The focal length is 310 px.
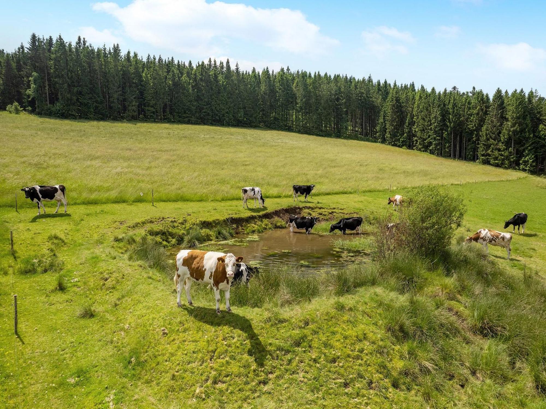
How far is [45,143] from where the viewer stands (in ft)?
134

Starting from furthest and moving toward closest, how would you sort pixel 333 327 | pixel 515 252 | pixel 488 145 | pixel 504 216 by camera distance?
1. pixel 488 145
2. pixel 504 216
3. pixel 515 252
4. pixel 333 327

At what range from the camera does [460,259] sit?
15.0 m

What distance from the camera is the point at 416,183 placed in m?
39.6

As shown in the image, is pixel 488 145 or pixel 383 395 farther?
pixel 488 145

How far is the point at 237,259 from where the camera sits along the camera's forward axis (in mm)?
9141

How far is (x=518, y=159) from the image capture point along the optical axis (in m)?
69.8

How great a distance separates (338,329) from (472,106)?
9019 centimetres

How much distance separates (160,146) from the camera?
49656 mm

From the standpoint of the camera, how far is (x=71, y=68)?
254 feet

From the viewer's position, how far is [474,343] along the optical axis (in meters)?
9.20

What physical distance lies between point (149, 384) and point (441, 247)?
1331cm

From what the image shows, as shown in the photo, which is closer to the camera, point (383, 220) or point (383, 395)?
point (383, 395)

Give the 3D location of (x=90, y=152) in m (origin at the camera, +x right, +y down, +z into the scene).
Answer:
(-22.63, -6.52, 38.91)

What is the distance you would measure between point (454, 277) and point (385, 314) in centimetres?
478

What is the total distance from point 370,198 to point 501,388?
2470 cm

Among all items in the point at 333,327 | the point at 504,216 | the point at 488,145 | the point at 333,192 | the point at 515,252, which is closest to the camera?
the point at 333,327

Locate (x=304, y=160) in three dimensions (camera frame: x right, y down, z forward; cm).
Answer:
(498, -700, 4953)

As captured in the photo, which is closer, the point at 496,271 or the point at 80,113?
the point at 496,271

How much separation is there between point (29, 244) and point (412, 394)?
634 inches

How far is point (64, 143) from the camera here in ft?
140

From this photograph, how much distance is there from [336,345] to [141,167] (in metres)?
31.4

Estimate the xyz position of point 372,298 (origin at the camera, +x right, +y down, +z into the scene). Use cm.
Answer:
(334, 317, 1056)
